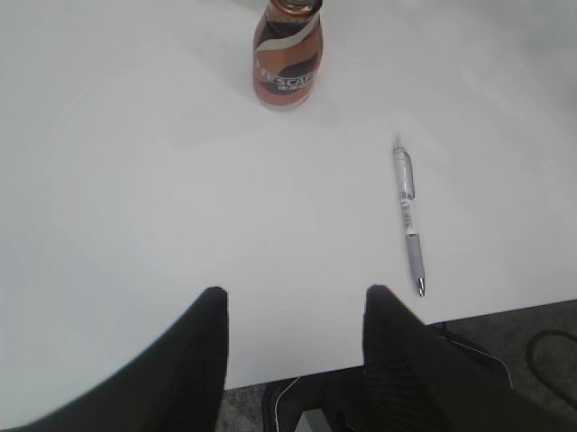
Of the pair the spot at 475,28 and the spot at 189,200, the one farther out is the spot at 475,28.
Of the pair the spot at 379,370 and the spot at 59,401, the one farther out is the spot at 59,401.
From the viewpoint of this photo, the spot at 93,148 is 400mm away.
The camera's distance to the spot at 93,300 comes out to 371mm.
